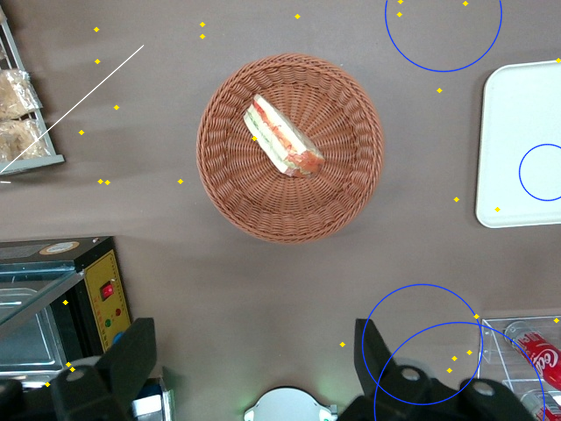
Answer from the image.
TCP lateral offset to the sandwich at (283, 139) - Right 1.5cm
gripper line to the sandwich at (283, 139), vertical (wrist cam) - Up 10.5cm
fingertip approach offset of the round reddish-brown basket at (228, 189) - 43.1cm
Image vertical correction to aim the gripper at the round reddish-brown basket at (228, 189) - Up
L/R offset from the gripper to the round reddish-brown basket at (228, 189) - Left 7.9cm
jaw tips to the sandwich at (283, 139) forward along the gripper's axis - 33.2cm
